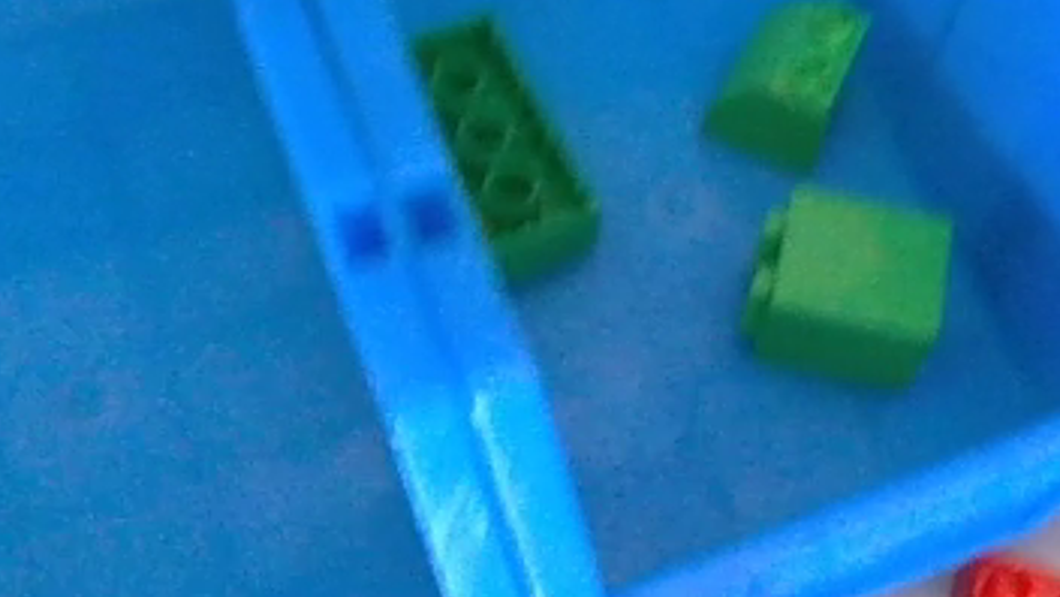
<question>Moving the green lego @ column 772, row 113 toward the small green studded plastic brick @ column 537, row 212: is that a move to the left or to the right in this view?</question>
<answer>left</answer>
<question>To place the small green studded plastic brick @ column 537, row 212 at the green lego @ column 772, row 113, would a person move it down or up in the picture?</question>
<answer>up</answer>
